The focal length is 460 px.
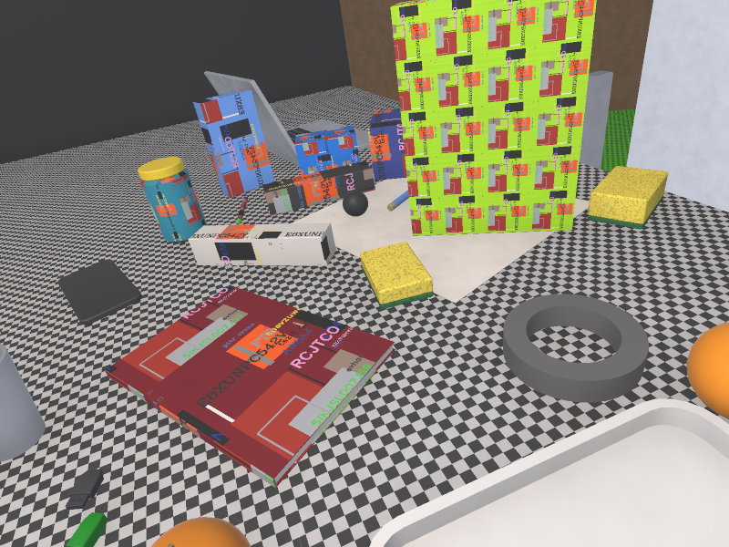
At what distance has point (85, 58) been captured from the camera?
1359 millimetres

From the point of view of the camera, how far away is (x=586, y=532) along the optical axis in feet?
0.93

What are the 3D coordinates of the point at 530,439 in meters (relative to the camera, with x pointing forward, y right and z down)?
(0.346, 0.124, 0.124)

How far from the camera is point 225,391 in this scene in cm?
42.0

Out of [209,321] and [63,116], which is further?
[63,116]

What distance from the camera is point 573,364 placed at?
0.37 meters

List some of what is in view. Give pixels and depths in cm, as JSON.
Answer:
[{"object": "box", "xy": [264, 244], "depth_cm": 61.0}, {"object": "phone", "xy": [98, 291], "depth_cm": 61.9}, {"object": "sponge", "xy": [395, 275], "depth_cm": 51.5}]

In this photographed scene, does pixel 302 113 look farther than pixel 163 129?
No

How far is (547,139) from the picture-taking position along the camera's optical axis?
538 mm

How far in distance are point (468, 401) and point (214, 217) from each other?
0.58 metres

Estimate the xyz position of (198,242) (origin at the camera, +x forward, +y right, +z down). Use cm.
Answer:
(63.4, -22.8, -4.3)

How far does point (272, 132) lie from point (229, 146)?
142 millimetres

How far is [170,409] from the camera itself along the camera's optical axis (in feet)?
1.35

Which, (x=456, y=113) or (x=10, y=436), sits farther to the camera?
(x=456, y=113)

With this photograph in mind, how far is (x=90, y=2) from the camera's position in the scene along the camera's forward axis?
1.31m

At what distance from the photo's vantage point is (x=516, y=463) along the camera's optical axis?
308 mm

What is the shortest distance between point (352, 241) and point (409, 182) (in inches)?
4.64

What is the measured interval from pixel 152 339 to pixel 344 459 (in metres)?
0.27
